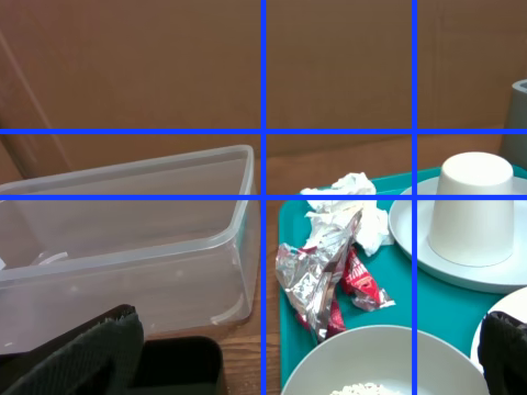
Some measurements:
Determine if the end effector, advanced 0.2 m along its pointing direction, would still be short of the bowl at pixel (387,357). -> No.
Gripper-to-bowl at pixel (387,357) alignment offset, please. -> Right: 0.049 m / down: 0.119 m.
